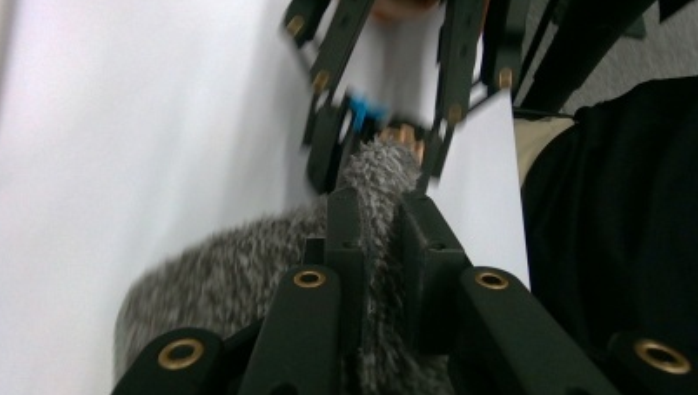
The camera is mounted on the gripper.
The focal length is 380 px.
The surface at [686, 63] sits 112.8 cm from the camera.
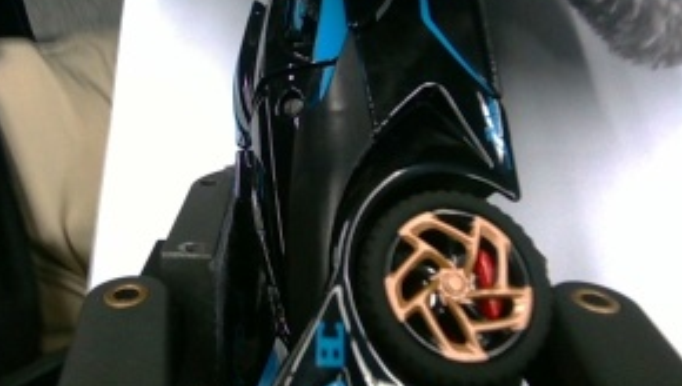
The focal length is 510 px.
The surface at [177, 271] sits 7.0 cm from the camera.
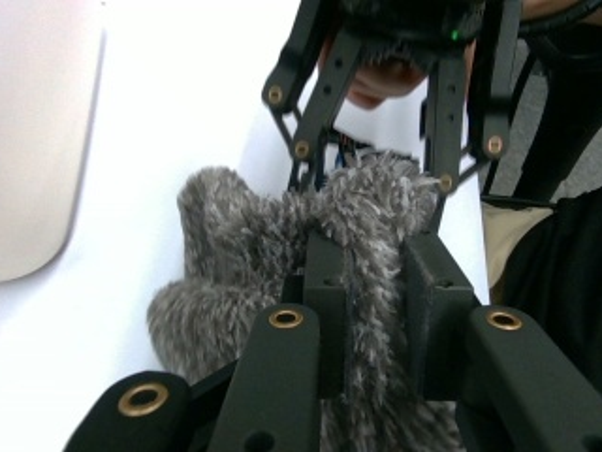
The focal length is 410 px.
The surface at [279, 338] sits 6.5 cm from the camera.
